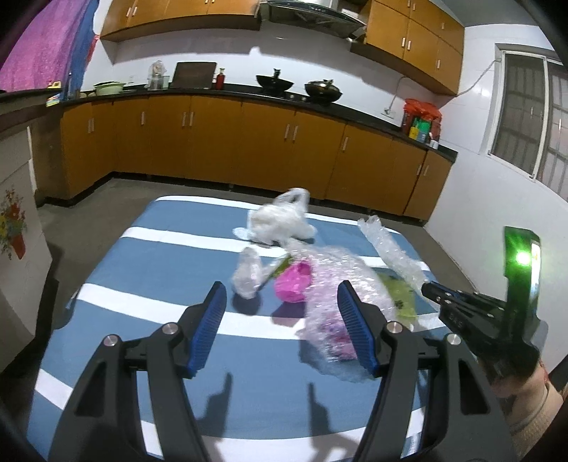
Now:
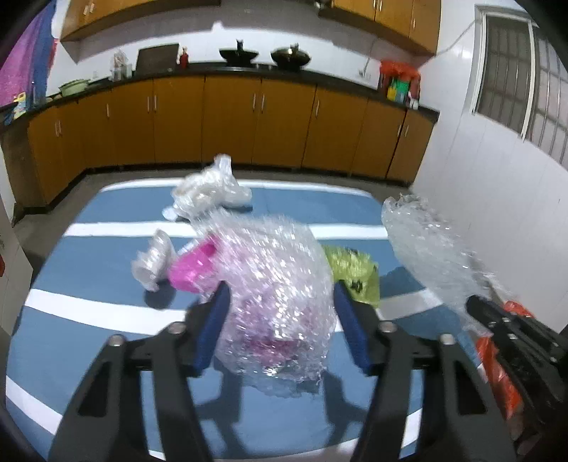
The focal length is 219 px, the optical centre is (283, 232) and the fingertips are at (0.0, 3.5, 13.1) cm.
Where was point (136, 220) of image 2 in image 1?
[205, 234]
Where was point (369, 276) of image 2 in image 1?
[407, 297]
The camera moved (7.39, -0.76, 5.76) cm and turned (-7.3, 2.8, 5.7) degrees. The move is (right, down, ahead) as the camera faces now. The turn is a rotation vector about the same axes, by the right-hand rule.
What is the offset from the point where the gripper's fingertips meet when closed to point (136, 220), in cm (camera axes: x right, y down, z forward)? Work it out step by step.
In image 1: (205, 234)
Lens distortion: too large to triangulate
Estimated depth ≈ 26.0 cm
Right of the camera ≈ -20.9 cm
Down from the camera ≈ -1.8 cm
Offset = (right, down, depth) - fingertips = (-20.9, -1.8, 26.0) - (0.0, 3.5, 13.1) = (-20.9, -5.3, 12.9) cm
Would the fingertips close on that exact spot? no
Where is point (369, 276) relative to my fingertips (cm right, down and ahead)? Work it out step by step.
In image 1: (407, 297)
Lens distortion: too large to triangulate
Estimated depth ≈ 21.5 cm
Right of the camera ≈ 9.1 cm
Down from the camera ≈ 4.6 cm
Offset = (right, down, depth) - fingertips = (9.1, 4.6, 21.5) - (0.0, 3.5, 13.1) = (9.1, 1.1, 8.4) cm
Would the fingertips close on that exact spot? no
